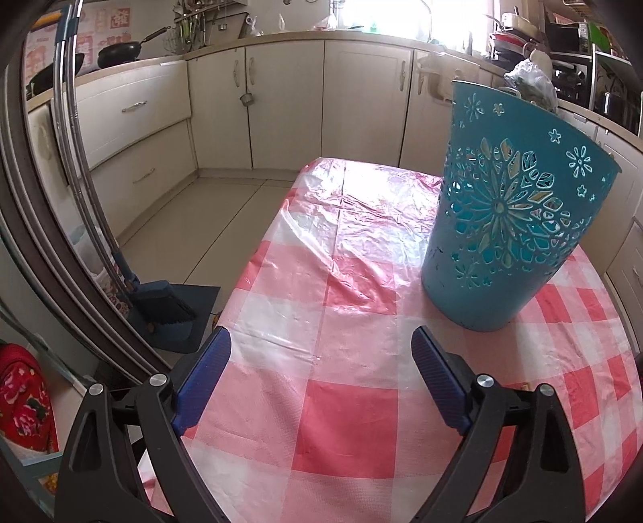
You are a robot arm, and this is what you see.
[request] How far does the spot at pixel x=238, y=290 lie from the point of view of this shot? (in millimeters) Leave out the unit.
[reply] 181
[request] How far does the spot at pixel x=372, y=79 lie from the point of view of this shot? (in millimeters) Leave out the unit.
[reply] 814
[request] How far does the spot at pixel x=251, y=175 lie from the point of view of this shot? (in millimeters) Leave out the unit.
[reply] 1264
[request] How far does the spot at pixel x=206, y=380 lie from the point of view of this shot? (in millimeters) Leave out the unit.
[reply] 82
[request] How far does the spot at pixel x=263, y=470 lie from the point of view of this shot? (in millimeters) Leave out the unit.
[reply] 91
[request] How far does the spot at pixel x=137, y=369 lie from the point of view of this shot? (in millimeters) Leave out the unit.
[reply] 305
